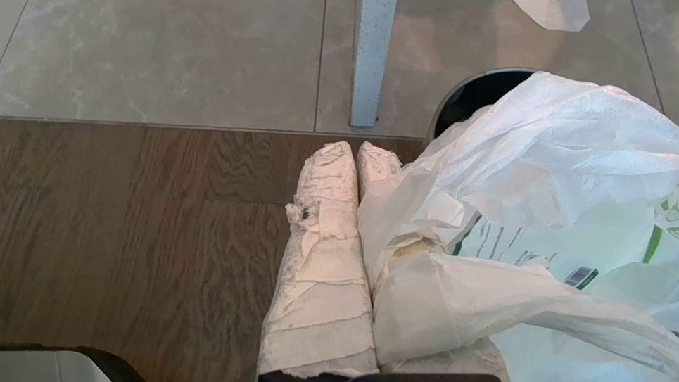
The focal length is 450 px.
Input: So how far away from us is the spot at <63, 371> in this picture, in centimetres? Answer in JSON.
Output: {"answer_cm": 39.7}
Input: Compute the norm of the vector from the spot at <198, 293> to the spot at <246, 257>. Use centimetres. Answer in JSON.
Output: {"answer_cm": 9.2}
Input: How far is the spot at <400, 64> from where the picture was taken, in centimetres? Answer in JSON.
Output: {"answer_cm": 87.5}
